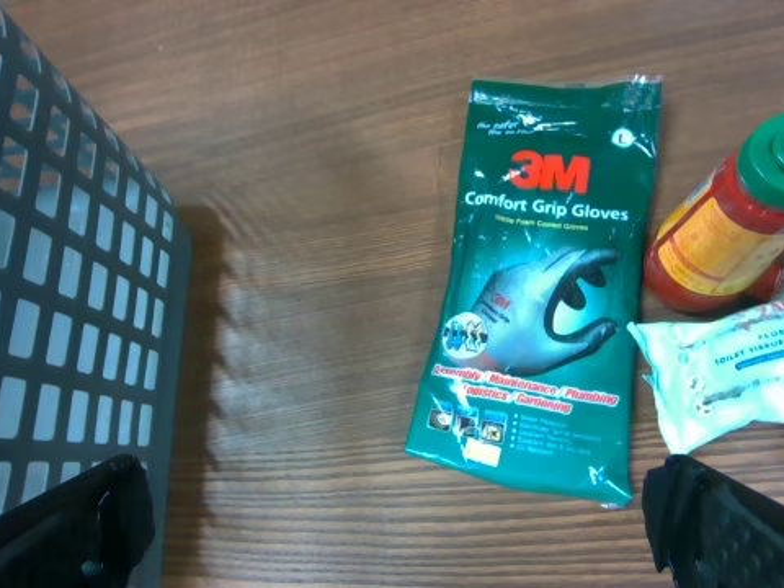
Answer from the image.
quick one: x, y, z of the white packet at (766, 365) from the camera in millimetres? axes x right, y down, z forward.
(206, 40, 301)
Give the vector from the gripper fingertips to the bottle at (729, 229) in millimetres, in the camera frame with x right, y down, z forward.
(155, -65, 157)
